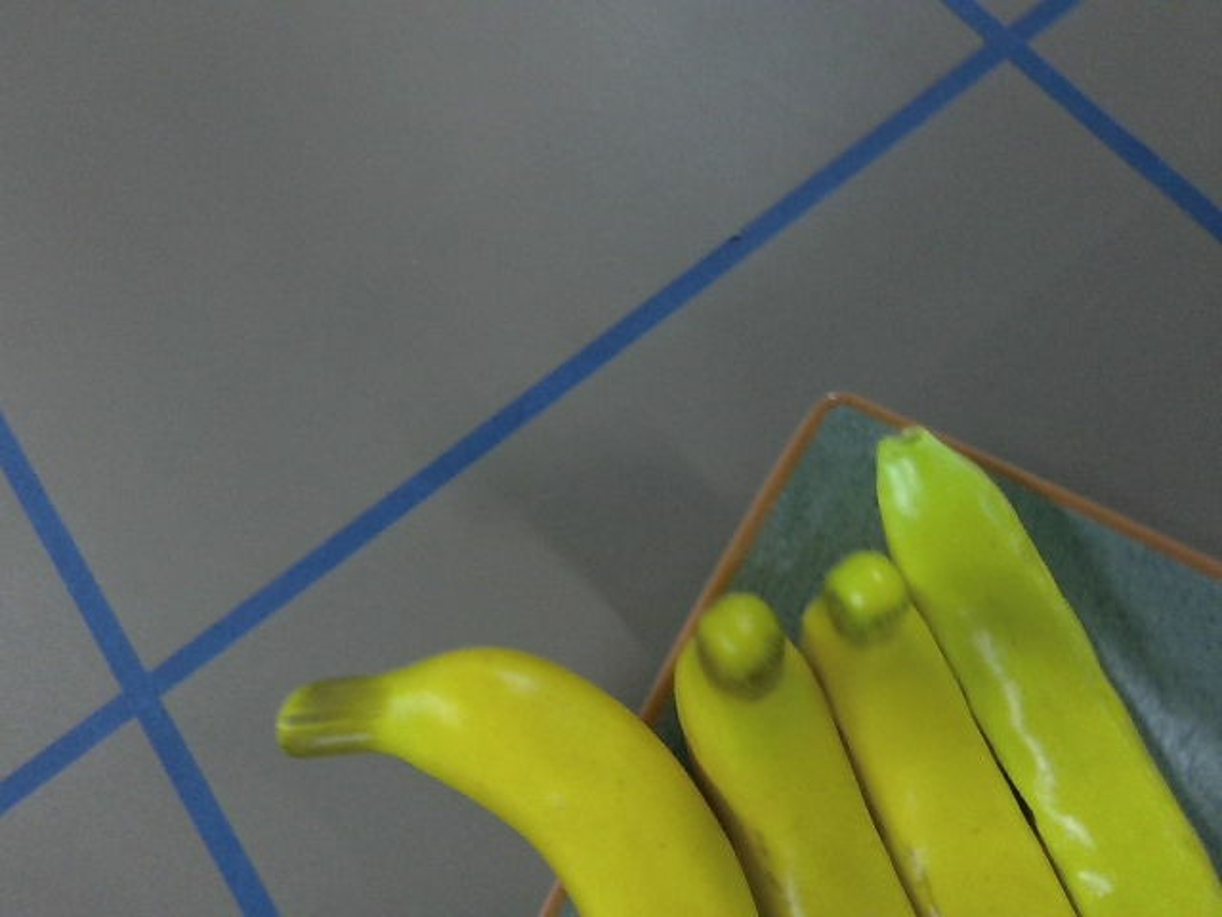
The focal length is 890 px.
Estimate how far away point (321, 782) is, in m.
0.296
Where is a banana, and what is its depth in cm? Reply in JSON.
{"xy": [503, 725], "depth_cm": 20.3}
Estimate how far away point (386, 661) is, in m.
0.304
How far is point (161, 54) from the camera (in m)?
0.385
